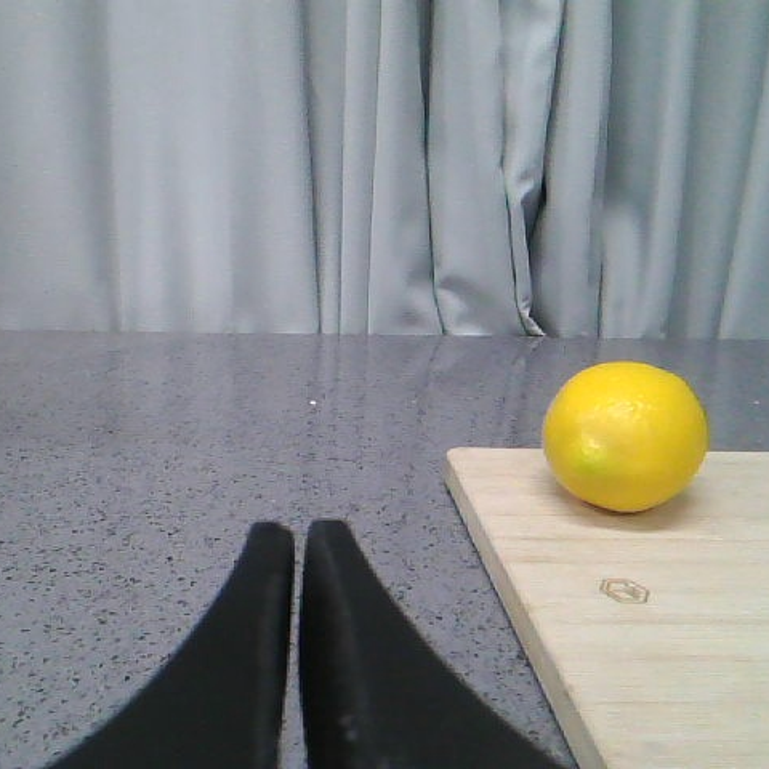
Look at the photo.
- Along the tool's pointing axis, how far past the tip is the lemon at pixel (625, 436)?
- 19.7 centimeters
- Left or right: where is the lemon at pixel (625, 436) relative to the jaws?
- Right
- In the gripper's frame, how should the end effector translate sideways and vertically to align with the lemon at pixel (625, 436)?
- Right by 13.8 centimeters, down by 7.6 centimeters
